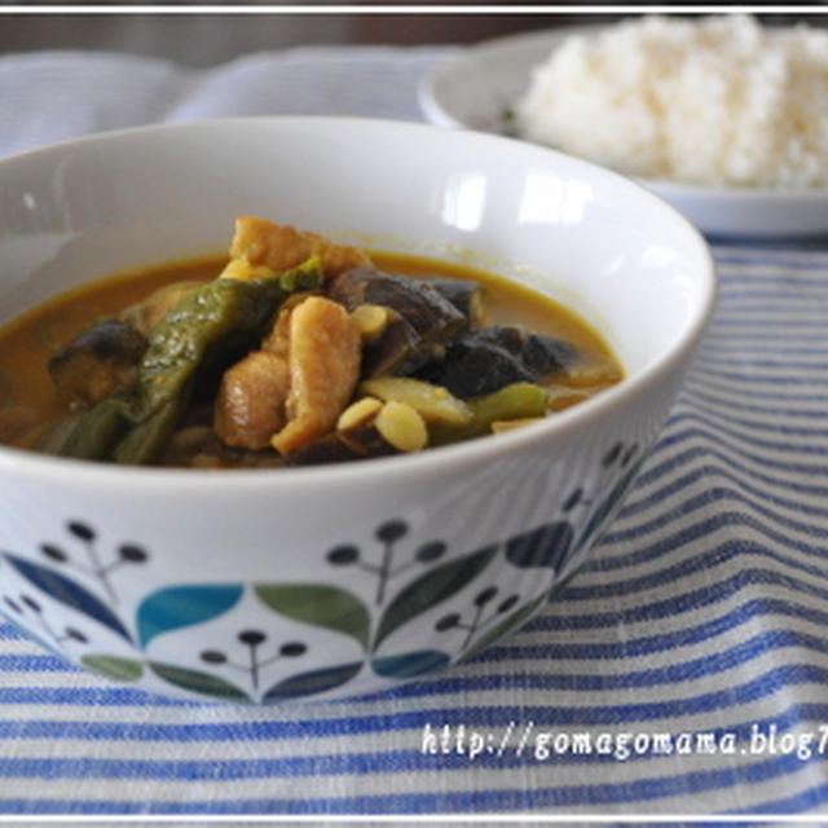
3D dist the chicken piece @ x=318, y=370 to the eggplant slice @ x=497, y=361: 3.8 cm
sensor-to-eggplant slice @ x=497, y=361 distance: 31.6 cm
